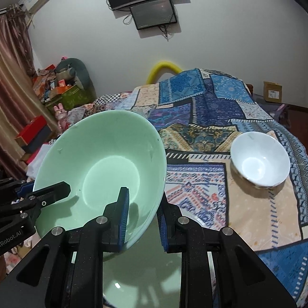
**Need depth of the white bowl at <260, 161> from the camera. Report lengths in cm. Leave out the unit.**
27.6

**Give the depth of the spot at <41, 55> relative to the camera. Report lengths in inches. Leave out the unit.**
49.3

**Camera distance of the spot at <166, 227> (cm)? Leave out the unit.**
7.5

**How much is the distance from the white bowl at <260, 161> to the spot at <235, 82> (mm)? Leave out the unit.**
552

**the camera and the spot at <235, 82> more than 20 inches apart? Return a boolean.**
True

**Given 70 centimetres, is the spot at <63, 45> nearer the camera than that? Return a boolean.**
False

